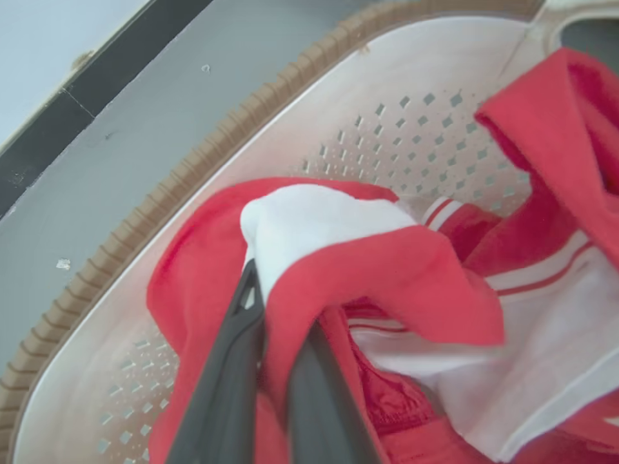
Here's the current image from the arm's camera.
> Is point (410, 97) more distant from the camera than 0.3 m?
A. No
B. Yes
A.
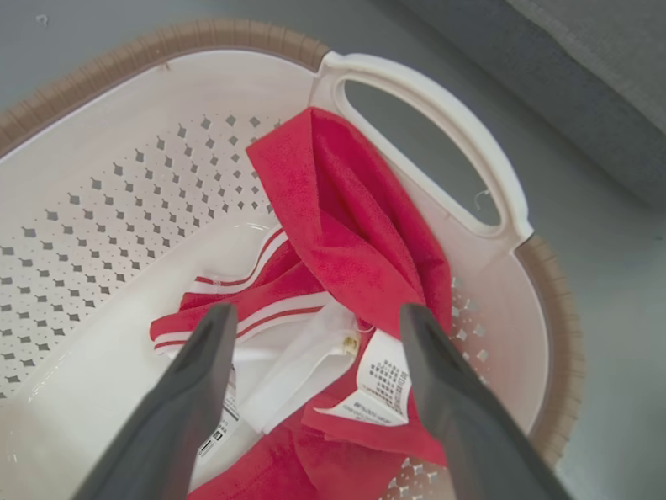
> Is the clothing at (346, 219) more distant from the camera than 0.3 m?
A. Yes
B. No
B.
